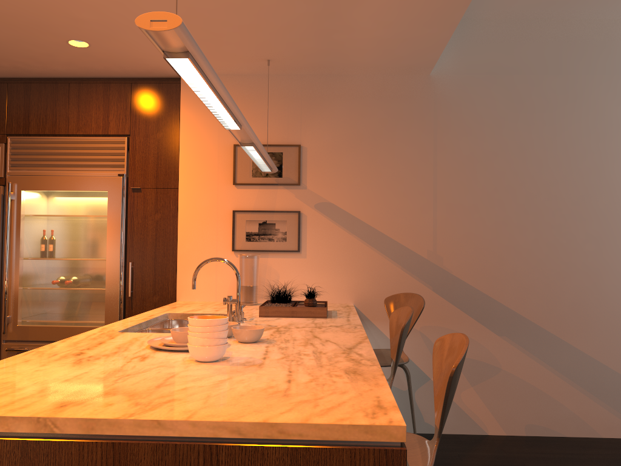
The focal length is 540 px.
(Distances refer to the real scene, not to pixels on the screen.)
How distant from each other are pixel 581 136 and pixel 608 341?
148 cm

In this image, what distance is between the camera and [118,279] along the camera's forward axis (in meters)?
3.98

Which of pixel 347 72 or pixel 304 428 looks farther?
pixel 347 72

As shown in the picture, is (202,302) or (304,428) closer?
(304,428)

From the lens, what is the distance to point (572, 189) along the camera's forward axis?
12.7ft

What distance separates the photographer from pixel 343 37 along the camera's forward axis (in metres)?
3.26

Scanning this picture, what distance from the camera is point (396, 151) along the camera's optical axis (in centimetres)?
392

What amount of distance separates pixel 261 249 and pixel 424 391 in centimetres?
156

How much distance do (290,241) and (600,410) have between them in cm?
250

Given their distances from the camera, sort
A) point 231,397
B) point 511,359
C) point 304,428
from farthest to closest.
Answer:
point 511,359 → point 231,397 → point 304,428

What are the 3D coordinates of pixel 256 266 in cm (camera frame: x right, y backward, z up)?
(-37, -371, -23)

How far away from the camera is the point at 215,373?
1660 mm

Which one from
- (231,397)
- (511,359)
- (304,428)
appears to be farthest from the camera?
(511,359)

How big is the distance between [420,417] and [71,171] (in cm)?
314

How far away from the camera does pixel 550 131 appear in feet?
12.7

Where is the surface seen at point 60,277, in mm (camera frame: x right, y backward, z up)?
(-1869, -4019, -333)

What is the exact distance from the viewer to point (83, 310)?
4.01 metres

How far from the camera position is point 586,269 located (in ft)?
12.6

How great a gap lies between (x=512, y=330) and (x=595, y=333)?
1.92 feet

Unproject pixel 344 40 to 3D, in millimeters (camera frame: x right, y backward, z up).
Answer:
(207, -3308, 1184)

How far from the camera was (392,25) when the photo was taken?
3086 millimetres

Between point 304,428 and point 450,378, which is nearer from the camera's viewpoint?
point 304,428

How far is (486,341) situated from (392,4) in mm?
2375
